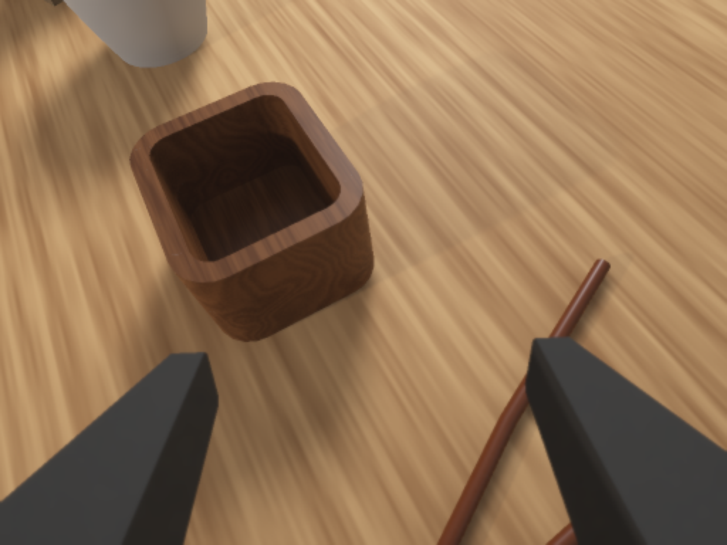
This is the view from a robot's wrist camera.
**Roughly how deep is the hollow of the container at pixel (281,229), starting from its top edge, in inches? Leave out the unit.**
1.5

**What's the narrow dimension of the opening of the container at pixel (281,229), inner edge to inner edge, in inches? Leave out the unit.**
2.0

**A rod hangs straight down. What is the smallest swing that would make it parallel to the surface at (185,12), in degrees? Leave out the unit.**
14

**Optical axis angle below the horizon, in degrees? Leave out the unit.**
59

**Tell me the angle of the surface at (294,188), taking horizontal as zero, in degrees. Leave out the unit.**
0

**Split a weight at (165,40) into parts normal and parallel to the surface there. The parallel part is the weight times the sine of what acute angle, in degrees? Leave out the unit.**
74

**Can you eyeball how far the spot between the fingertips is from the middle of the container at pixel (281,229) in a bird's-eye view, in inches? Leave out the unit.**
3.7

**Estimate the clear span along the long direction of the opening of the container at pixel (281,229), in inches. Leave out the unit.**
2.4

